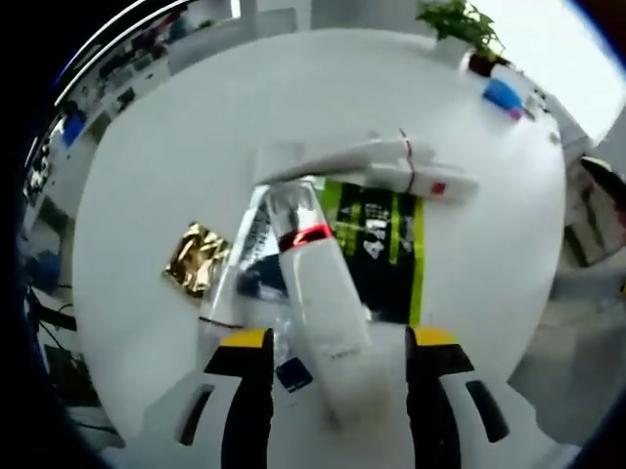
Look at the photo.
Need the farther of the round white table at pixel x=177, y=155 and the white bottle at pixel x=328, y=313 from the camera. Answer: the round white table
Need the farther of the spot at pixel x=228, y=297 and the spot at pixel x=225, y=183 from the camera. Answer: the spot at pixel x=225, y=183
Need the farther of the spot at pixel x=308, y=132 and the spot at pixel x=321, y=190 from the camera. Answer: the spot at pixel x=308, y=132
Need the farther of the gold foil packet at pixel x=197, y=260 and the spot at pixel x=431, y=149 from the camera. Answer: the spot at pixel x=431, y=149
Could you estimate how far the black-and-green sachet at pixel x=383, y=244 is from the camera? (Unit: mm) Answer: 167 mm
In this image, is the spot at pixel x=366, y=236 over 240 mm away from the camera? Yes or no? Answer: no
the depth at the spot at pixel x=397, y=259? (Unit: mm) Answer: 163 mm
